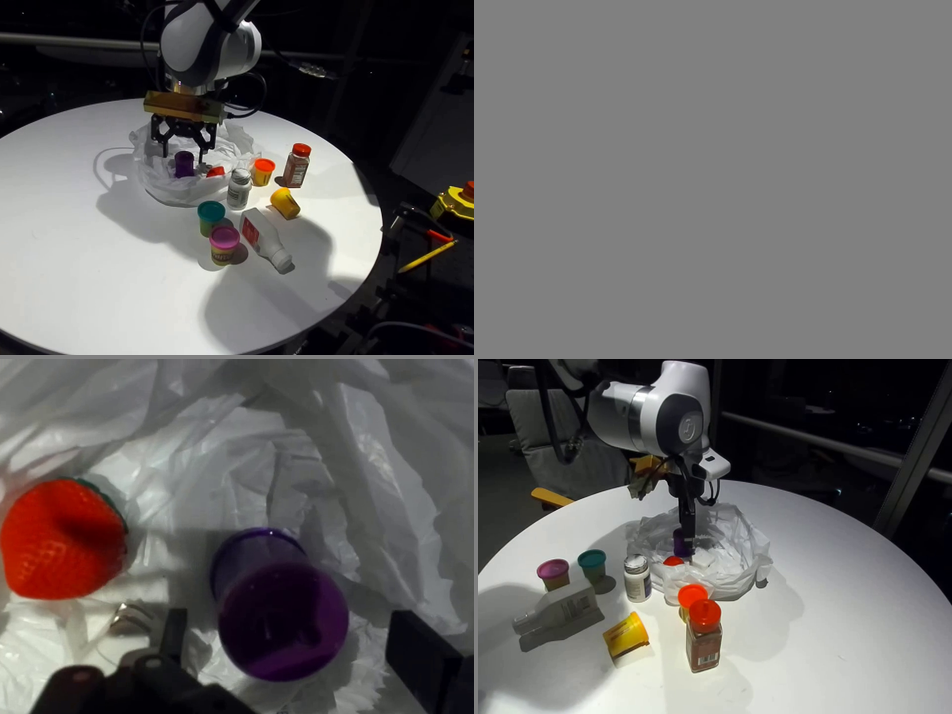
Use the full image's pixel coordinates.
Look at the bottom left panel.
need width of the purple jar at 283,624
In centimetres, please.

Somewhere near 4.2 centimetres.

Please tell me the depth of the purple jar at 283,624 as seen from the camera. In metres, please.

Maybe 0.138 metres.

